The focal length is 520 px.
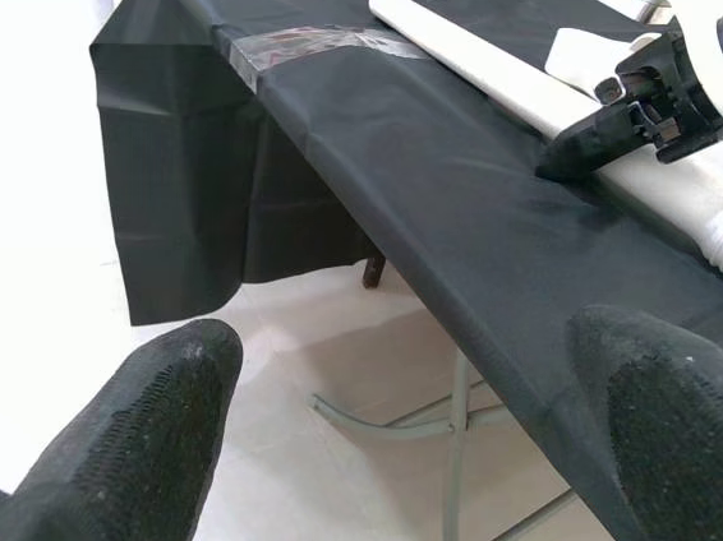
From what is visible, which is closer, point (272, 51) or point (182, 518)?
point (182, 518)

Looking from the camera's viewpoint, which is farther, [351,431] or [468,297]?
[351,431]

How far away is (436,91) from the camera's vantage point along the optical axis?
0.392 m

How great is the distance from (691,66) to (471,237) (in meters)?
0.131

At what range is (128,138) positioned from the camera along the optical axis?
62.8 centimetres

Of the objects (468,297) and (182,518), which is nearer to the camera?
(182,518)

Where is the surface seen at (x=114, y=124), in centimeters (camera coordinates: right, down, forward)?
(-29.3, -17.4, 61.9)

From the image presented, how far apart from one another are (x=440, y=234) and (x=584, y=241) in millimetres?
83

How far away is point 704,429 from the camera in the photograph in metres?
0.064

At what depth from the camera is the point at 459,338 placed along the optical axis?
221mm

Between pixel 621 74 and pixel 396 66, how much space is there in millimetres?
188

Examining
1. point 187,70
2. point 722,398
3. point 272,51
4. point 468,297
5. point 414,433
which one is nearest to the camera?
point 722,398

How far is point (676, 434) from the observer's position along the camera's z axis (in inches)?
2.71

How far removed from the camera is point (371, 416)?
0.945m

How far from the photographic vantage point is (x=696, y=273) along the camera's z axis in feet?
0.898

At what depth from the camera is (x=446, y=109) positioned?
373 mm

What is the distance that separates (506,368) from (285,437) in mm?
749

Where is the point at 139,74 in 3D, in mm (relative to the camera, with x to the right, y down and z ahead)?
(-247, -218, 580)

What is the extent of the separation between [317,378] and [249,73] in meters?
0.701

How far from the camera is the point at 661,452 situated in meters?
0.072

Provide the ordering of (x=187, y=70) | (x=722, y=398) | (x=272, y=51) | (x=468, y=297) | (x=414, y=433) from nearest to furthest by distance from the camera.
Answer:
(x=722, y=398) → (x=468, y=297) → (x=272, y=51) → (x=187, y=70) → (x=414, y=433)

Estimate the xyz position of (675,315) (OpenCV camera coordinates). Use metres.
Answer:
(0.151, 0.022, 0.246)
